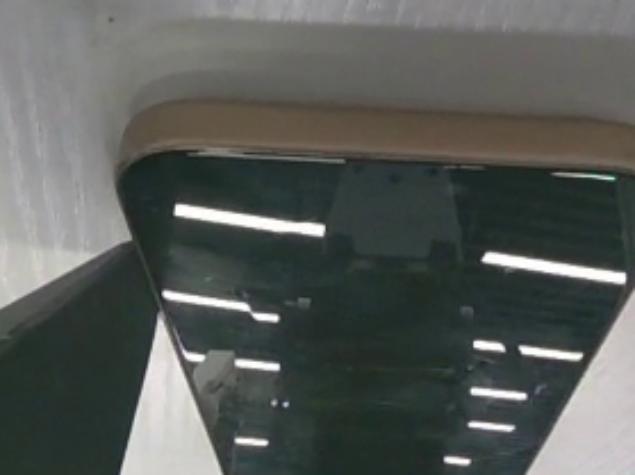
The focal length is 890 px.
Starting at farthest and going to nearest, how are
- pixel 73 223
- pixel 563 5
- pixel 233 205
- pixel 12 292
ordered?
1. pixel 12 292
2. pixel 73 223
3. pixel 233 205
4. pixel 563 5

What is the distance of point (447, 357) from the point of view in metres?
0.16

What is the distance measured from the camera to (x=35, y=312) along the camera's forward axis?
11.4 cm

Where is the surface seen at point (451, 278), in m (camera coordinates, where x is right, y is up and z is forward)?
(0.021, -0.006, 0.140)

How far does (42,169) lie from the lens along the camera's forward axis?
139 mm

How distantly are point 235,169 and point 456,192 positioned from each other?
3.0 centimetres

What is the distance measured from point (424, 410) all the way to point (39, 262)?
7.9 cm

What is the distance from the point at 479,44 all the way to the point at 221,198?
4.2 centimetres

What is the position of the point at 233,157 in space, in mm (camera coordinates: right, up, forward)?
(-11, 11, 119)

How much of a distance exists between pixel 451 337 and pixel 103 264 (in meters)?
0.06

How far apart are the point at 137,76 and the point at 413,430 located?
10.6 cm

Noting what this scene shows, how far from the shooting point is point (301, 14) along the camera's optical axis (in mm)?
107

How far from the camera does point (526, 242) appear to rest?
13.0 centimetres

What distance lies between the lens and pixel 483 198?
12.3cm

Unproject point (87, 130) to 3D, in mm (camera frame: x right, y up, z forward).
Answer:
(-32, 15, 130)

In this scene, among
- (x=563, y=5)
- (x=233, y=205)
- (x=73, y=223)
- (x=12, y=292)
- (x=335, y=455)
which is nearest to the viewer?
(x=563, y=5)

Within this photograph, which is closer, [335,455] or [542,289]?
[542,289]

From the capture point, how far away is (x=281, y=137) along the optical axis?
0.12 metres

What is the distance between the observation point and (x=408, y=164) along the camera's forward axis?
0.386 ft

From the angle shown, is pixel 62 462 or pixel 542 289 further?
pixel 542 289

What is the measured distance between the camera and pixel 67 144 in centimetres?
13.3

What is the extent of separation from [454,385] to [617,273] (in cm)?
4.8

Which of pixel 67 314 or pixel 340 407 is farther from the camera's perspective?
pixel 340 407
